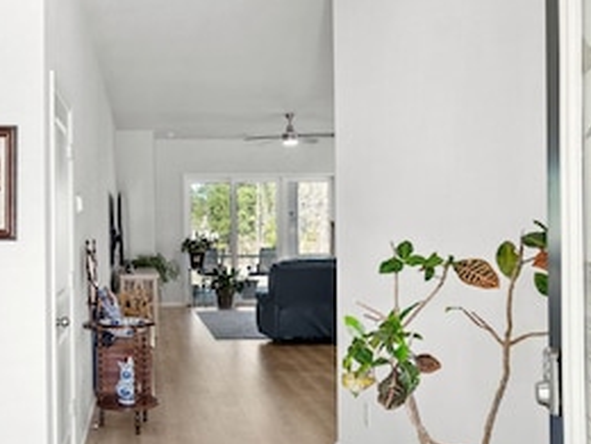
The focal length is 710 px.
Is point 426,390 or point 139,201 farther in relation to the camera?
point 139,201

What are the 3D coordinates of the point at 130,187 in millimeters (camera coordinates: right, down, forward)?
(-2474, -509, 10299)

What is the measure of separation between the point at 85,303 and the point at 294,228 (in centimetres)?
744

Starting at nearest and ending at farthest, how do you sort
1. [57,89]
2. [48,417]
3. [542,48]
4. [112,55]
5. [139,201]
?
[542,48] < [48,417] < [57,89] < [112,55] < [139,201]

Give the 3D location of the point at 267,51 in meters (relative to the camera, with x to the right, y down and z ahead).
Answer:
(-0.28, -1.44, 6.10)

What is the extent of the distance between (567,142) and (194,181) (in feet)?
33.7

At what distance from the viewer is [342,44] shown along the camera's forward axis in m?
3.93

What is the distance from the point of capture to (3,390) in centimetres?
263

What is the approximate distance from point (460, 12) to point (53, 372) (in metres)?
2.02

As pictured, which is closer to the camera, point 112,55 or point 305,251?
point 112,55

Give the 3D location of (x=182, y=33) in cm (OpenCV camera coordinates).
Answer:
(-89, -146, 545)

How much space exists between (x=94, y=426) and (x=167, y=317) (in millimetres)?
5457

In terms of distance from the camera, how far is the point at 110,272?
778 cm

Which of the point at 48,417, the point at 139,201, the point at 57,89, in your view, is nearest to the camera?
the point at 48,417

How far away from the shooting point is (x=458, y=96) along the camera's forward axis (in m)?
2.56

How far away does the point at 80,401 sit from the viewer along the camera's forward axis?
12.7ft

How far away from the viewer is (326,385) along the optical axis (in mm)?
5748

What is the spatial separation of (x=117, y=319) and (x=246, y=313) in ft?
19.6

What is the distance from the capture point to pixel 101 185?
649 cm

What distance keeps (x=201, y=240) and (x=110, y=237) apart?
10.7 ft

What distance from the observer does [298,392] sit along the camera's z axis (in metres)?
5.51

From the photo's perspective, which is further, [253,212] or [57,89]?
[253,212]

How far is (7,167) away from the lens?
2625mm
